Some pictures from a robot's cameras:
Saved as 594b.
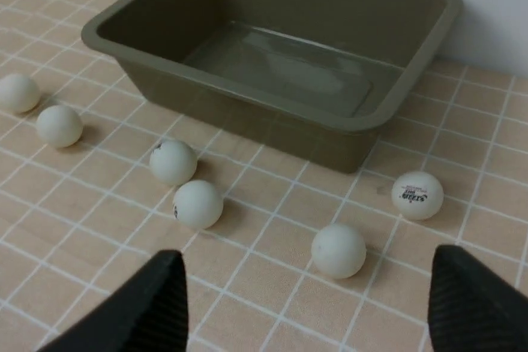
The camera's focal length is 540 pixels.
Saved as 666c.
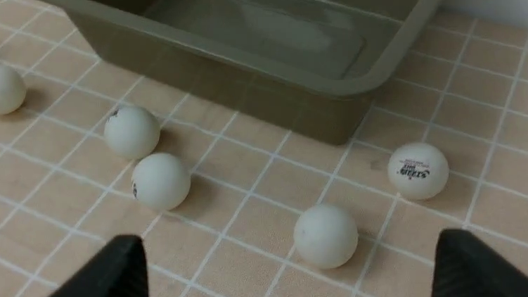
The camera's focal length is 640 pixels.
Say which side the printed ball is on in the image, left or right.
right
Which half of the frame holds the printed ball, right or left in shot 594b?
right
